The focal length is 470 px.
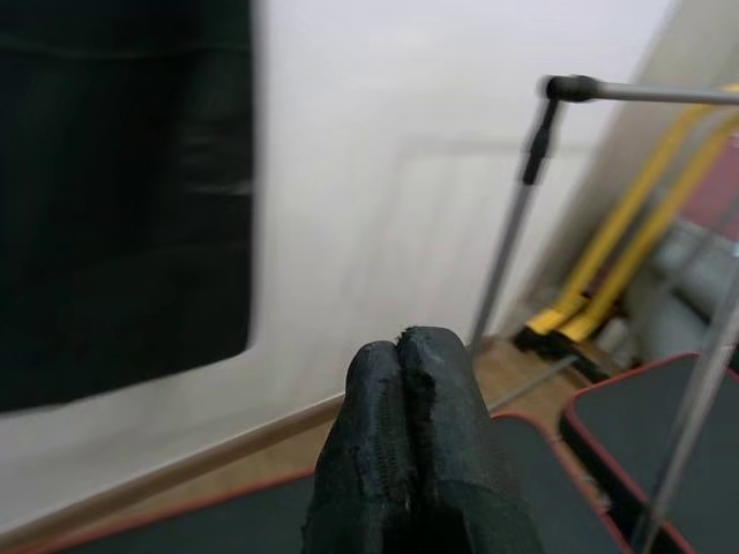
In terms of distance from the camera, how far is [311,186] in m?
0.623

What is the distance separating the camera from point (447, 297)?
3.174 ft

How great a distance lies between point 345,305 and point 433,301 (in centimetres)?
21.6

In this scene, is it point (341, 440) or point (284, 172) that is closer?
point (341, 440)

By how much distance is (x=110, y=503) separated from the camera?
2.702 feet

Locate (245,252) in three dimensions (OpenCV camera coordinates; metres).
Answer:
(-0.149, -0.028, 0.548)

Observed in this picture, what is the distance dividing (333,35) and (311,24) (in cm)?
3.1

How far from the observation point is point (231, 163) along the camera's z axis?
0.480 metres

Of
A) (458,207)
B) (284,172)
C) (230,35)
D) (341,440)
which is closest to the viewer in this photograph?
(341,440)

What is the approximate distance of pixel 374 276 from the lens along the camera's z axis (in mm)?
814

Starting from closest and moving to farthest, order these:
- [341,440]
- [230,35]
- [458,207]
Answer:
[341,440] < [230,35] < [458,207]

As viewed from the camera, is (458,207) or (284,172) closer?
(284,172)

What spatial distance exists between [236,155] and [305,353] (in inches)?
17.78

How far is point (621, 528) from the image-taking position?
541 mm

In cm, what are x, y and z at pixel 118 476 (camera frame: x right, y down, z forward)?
(-43.0, 33.9, 79.0)

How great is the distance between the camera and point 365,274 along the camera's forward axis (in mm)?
798

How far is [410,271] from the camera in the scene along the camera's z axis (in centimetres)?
85.3

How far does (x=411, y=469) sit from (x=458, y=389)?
16mm

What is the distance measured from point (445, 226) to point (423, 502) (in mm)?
783

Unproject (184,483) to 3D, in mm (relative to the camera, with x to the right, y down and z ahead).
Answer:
(-364, 400, 903)

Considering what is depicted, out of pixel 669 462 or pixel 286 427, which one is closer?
pixel 669 462

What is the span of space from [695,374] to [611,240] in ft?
3.018

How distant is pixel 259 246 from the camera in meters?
0.632
